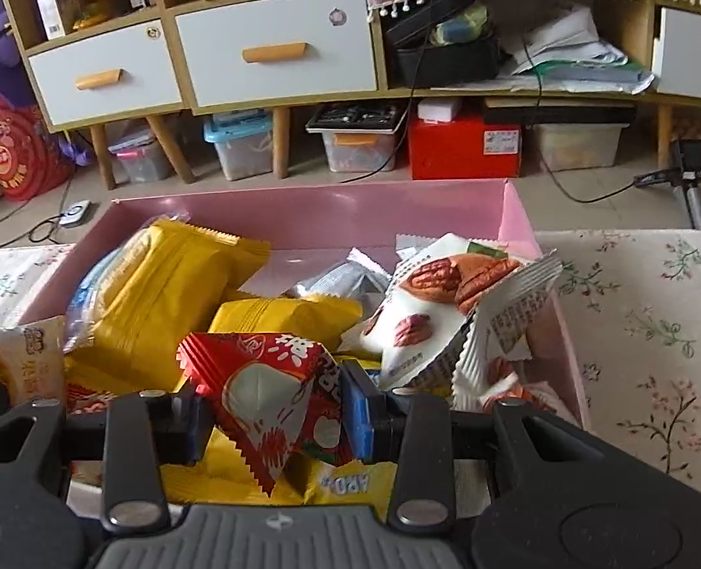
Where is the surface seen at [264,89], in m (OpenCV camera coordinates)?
(-0.159, -0.374, 0.874)

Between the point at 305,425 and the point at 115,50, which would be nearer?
the point at 305,425

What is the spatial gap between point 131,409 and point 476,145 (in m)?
0.929

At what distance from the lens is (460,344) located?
160 millimetres

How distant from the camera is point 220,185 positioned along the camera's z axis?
104.6 centimetres

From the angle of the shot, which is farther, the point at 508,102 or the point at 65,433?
the point at 508,102

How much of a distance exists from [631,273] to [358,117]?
752 millimetres

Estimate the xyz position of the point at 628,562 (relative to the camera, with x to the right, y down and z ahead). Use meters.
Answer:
(0.035, 0.034, 0.045)

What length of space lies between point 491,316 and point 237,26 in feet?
2.719

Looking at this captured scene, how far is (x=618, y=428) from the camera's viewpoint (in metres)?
0.189

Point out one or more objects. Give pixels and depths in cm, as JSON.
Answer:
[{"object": "red packet", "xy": [275, 396], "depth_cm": 11.4}, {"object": "yellow bags", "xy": [176, 298], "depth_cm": 21.2}, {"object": "pink box", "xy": [517, 213], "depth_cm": 24.5}]

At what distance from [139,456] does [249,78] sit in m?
0.908

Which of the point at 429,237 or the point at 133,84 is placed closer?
the point at 429,237

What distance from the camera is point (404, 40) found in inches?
30.84

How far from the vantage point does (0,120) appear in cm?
97.2

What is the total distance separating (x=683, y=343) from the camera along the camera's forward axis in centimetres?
21.7

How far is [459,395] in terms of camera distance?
143mm

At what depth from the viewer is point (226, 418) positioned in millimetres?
109
